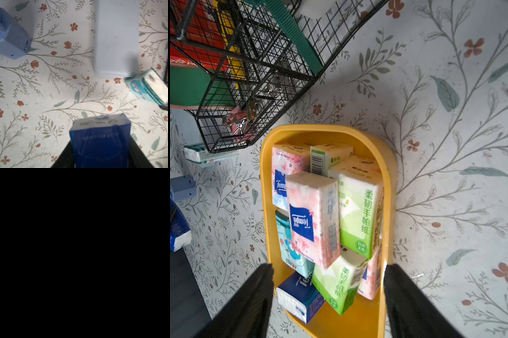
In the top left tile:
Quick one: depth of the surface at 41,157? ~195 millimetres
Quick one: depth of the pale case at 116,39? ~174 millimetres
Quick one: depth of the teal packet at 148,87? ~127 millimetres
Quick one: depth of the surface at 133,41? ~173 millimetres
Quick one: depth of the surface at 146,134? ~188 millimetres
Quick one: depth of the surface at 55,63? ~205 millimetres
